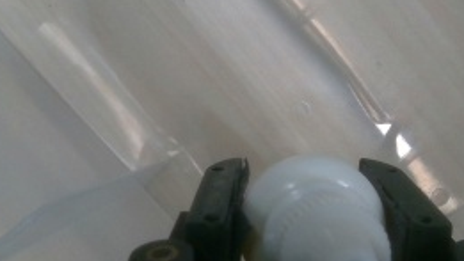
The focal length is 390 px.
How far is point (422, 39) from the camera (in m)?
0.150
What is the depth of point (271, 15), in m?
0.148
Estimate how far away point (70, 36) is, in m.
0.149
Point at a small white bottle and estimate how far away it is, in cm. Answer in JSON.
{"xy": [319, 254], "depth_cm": 6.7}
